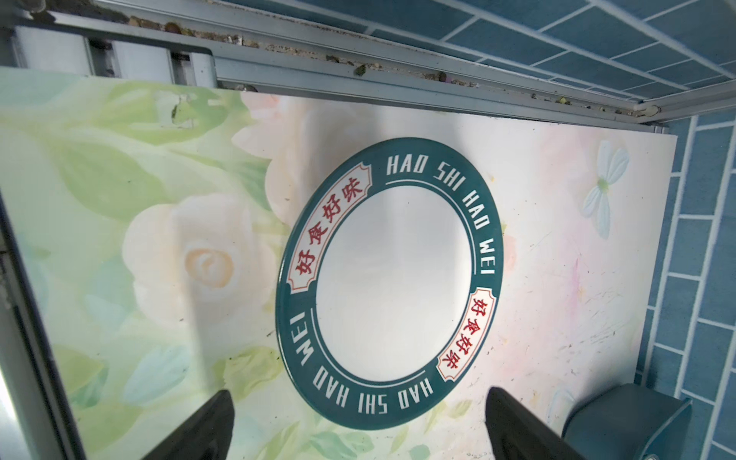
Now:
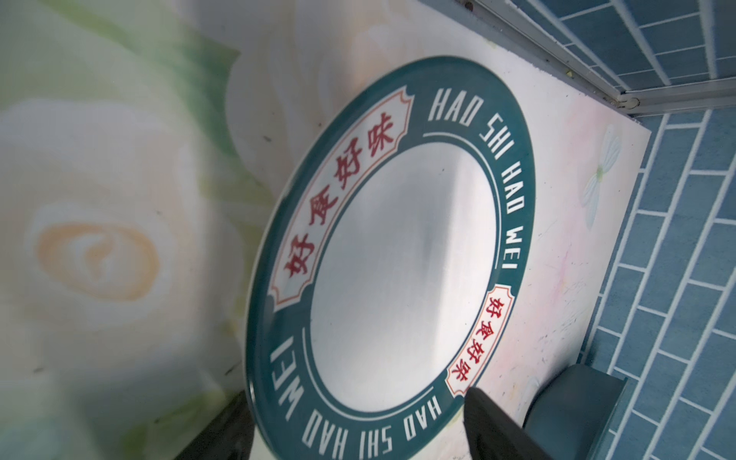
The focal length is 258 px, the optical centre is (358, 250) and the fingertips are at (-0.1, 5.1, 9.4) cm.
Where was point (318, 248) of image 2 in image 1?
[317, 258]
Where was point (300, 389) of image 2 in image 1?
[311, 348]
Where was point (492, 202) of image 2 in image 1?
[459, 222]
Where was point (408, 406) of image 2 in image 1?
[402, 382]
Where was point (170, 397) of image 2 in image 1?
[238, 345]
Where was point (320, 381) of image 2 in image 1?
[325, 347]
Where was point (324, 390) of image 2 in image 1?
[329, 354]
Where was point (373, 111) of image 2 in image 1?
[342, 178]
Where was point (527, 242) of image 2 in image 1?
[500, 252]
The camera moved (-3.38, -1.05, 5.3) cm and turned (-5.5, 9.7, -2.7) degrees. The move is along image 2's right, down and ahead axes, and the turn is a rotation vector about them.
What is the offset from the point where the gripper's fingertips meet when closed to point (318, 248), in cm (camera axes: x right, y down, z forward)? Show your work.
In image 1: (317, 258)
Lens distortion: small
With the camera's turn undone = (317, 258) rotated by (5.5, -9.7, 2.7) degrees = (271, 230)
Disparity in x = 271 − 318 = -47 px
Pixels from centre = 271 − 358 = -87 px
Depth = (focal length × move right − pixels from centre × move ahead) ÷ disparity = (258 × (-3.38) − (-87) × 5.3) ÷ (-47) = (-872.04 − (-461.1)) ÷ (-47) = -410.94 ÷ (-47) = 8.7 cm
Right of the camera = (x − centre x) × depth ÷ focal length = (318 − 358) × 8.7 ÷ 258 = -1.3 cm
Down from the camera = (y − centre y) × depth ÷ focal length = (248 − 250) × 8.7 ÷ 258 = -0.1 cm
From the fingertips = (right, down, depth) − fingertips = (-1.3, -0.1, 8.7) − (-0.1, 5.1, 9.4) = (-1.2, -5.2, -0.7) cm
Between the fingers? no
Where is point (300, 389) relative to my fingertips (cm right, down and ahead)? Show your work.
In image 1: (311, 348)
Lens distortion: small
With the camera's turn undone = (311, 348) rotated by (5.5, -9.7, 2.7) degrees = (262, 321)
Disparity in y = 321 − 389 = -68 px
Pixels from centre = 321 − 250 = 71 px
Depth = (focal length × move down − pixels from centre × move ahead) ÷ disparity = (258 × (-1.05) − 71 × 5.3) ÷ (-68) = (-270.9 − 376.3) ÷ (-68) = -647.2 ÷ (-68) = 9.5 cm
Right of the camera ≈ -2.1 cm
Down from the camera ≈ 4.8 cm
From the fingertips = (right, down, depth) − fingertips = (-2.1, 4.8, 9.5) − (-0.1, 5.1, 9.4) = (-2.0, -0.3, 0.1) cm
Between the fingers? maybe
